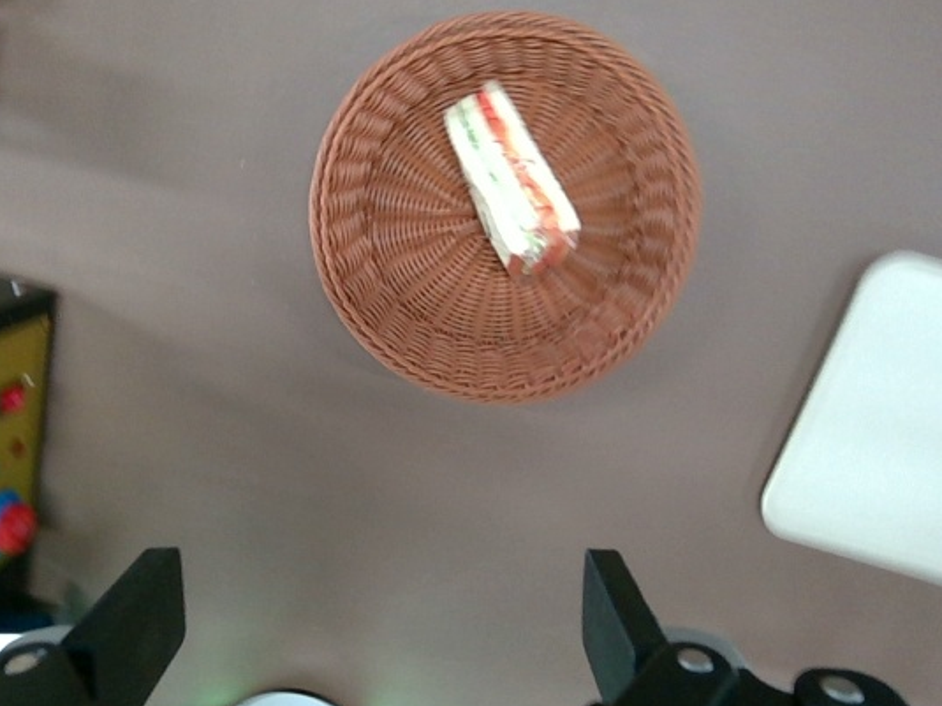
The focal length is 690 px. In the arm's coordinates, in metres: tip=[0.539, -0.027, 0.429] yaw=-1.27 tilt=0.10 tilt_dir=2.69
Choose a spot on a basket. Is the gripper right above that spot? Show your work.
Basket: pixel (402, 305)
Where the gripper would land: (457, 281)
Offset right in the picture ~ -0.046 m
Offset up in the picture ~ -0.020 m
Picture right, in the arm's axes = (cos(yaw), sin(yaw)) = (cos(-1.27), sin(-1.27)) = (0.296, -0.955)
Picture up, in the arm's axes = (-sin(yaw), cos(yaw)) = (0.955, 0.296)
Move = offset right * picture right + offset up * picture up = -0.046 * (0.296, -0.955) + (-0.020) * (0.955, 0.296) = (-0.033, 0.038) m
Goal = tip + move = (0.539, -0.027) + (-0.033, 0.038) = (0.506, 0.011) m
Distance to move = sqrt((-0.033)**2 + 0.038**2) = 0.050 m
Lined up (within 0.02 m)? 0.050 >= 0.02, so no
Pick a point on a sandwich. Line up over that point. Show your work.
Sandwich: pixel (509, 176)
Where the gripper would land: (457, 281)
Offset right in the picture ~ 0.040 m
Offset up in the picture ~ 0.086 m
Picture right, in the arm's axes = (cos(yaw), sin(yaw)) = (cos(-1.27), sin(-1.27)) = (0.296, -0.955)
Picture up, in the arm's axes = (-sin(yaw), cos(yaw)) = (0.955, 0.296)
Move = offset right * picture right + offset up * picture up = 0.040 * (0.296, -0.955) + 0.086 * (0.955, 0.296) = (0.094, -0.013) m
Goal = tip + move = (0.539, -0.027) + (0.094, -0.013) = (0.633, -0.040) m
Distance to move = sqrt(0.094**2 + (-0.013)**2) = 0.095 m
Already lined up (within 0.02 m)? 0.095 >= 0.02, so no
